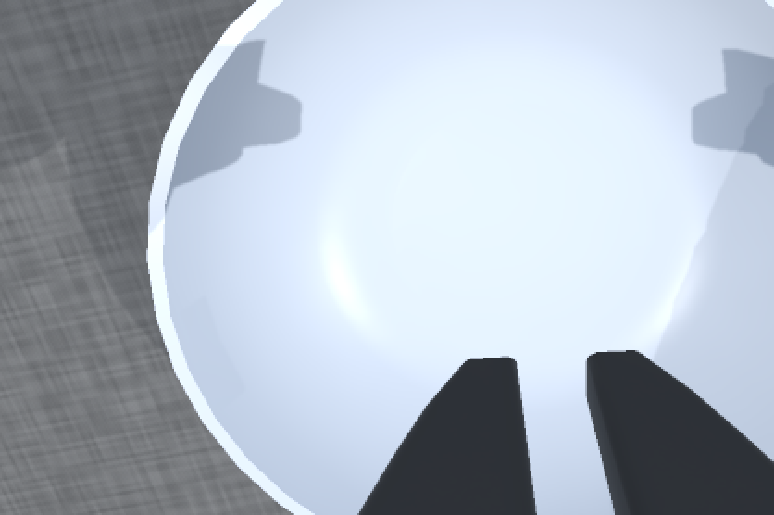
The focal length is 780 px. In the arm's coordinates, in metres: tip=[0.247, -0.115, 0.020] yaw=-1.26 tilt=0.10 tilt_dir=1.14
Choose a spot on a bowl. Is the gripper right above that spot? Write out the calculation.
Bowl: pixel (519, 204)
Going straight down, the gripper lands at: (537, 183)
Offset right in the image ≈ -0.005 m
Offset up in the image ≈ -0.005 m
Image right, in the arm's axes = (cos(yaw), sin(yaw)) = (cos(-1.26), sin(-1.26)) = (0.306, -0.952)
Image up, in the arm's axes = (-sin(yaw), cos(yaw)) = (0.952, 0.306)
Move = offset right × image right + offset up × image up = -0.005 × (0.306, -0.952) + (-0.005) × (0.952, 0.306) = (-0.006, 0.003) m
Goal = tip + move = (0.247, -0.115) + (-0.006, 0.003) = (0.241, -0.112) m
Distance to move = √((-0.006)² + 0.003²) = 0.007 m
Lined up (within 0.02 m)? 0.007 < 0.02, so yes
